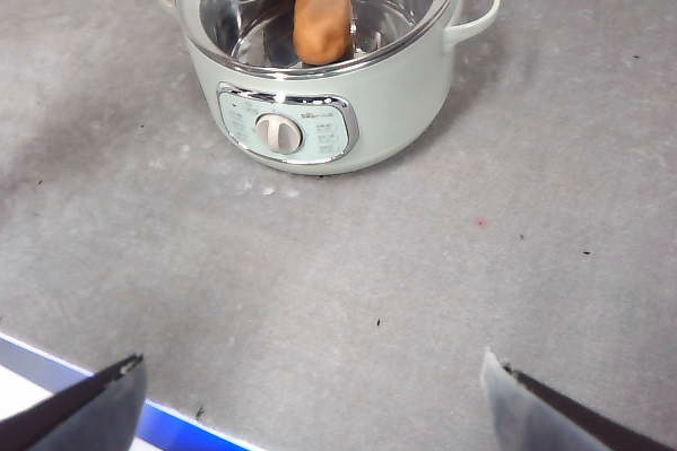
- For the next grasp on the pot at [406, 102], shift left or shift right? Answer in JSON.
- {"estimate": "right"}
- From the wrist cam's point of view, where is the potato at [321, 28] relative to the gripper's aim, horizontally and vertically (centimeters)? Answer in JSON. Positive means right and down.
- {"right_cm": 0, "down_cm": -11}
- How deep is the potato at [321, 28] relative to the fingertips, in the gripper's pointing direction (centimeters)? Answer in JSON.
- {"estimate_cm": 39}
- From the fingertips, how far forward (along the gripper axis) is the pot at [406, 102] (centimeters)? Answer in JSON.
- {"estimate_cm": 34}
